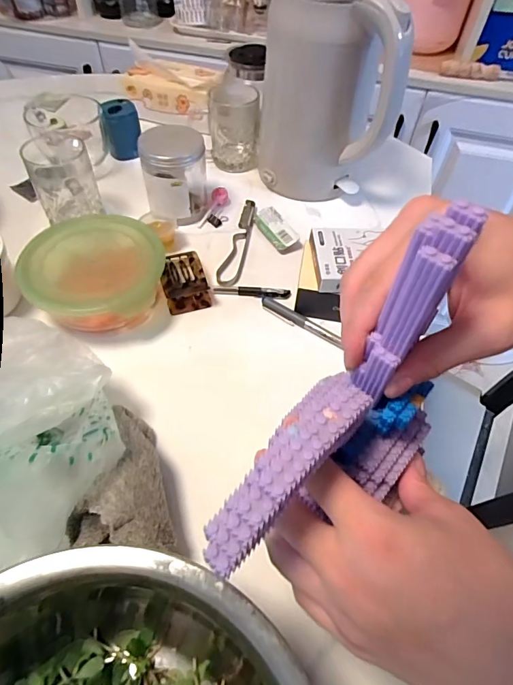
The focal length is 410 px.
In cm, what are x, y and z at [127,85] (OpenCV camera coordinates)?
(-21.6, -43.0, 69.2)

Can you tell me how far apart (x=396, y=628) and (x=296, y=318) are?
0.334 metres

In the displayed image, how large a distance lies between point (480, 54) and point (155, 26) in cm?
68.3

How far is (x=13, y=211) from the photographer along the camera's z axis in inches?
23.39

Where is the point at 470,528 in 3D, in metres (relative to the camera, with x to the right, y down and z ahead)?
(0.103, 0.089, 0.198)

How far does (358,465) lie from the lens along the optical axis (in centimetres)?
23.9

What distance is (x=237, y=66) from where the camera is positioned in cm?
61.5

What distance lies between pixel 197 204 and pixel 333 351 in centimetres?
29.1

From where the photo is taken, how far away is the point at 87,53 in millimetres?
932

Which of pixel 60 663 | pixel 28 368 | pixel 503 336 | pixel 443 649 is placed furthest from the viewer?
pixel 28 368

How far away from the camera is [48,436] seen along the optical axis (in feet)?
1.090

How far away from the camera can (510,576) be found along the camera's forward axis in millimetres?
172

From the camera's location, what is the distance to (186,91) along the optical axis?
666 millimetres

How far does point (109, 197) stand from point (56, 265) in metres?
0.209

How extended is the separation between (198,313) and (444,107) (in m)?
0.714

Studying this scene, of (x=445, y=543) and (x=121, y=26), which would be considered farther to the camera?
(x=121, y=26)

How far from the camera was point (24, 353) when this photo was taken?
1.089ft

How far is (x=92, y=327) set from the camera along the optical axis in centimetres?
45.1

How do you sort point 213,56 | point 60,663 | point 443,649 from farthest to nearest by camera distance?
1. point 213,56
2. point 60,663
3. point 443,649

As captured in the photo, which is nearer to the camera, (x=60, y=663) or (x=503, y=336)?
(x=503, y=336)

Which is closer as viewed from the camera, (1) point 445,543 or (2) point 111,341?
(1) point 445,543

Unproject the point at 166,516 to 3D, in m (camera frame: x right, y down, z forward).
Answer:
(-0.067, 0.130, 0.309)

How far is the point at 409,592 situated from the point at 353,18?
0.524 metres
